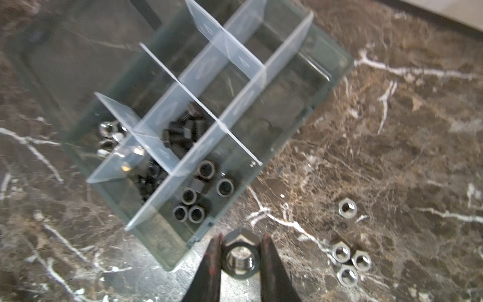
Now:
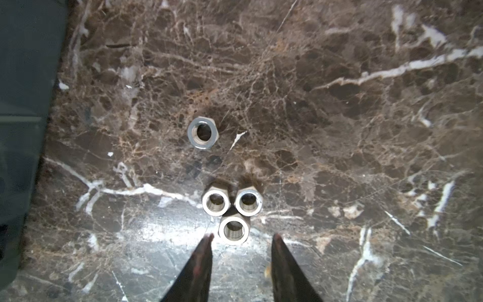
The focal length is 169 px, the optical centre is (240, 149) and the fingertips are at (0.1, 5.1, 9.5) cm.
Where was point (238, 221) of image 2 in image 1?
[353, 272]
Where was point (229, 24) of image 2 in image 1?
[376, 157]
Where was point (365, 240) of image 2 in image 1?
out of view
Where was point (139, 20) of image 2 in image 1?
[328, 137]
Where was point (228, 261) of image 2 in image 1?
[329, 298]
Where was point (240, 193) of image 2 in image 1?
[358, 254]
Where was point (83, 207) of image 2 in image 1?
[251, 220]
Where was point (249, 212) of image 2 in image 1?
[359, 268]
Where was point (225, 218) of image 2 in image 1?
[345, 266]
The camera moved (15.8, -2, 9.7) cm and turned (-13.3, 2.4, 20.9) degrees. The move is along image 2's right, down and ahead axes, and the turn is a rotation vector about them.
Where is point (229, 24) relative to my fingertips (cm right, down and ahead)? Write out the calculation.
In image 1: (376, 157)
Lens distortion: small
With the camera's turn undone = (376, 157) rotated by (13.3, -2.4, -20.9) degrees = (358, 69)
Disparity in x = 358 - 229 = 129 px
Pixels from centre = 358 - 240 = 118 px
Depth = (focal length * move right - pixels from centre * move ahead) / disparity = (169 * 15.8 - 118 * 9.7) / 129 = (2670.2 - 1144.6) / 129 = 1525.6 / 129 = 11.8 cm
Right of the camera ≈ -0.8 cm
Down from the camera ≈ -8.1 cm
From the fingertips = (right, down, depth) - fingertips = (-0.8, -8.1, 11.8) - (0.1, 5.1, 9.5) = (-0.9, -13.2, 2.3) cm
Between the fingers? no
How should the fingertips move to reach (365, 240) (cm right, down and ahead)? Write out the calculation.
In image 1: out of view, so can't triangulate
Depth by eye ≈ 14.4 cm
Right of the camera ≈ 10.6 cm
Down from the camera ≈ 7.2 cm
From the fingertips = (right, down, depth) - fingertips = (10.6, 7.2, 14.4) - (0.1, 5.1, 9.5) = (10.5, 2.1, 4.9) cm
Between the fingers? no
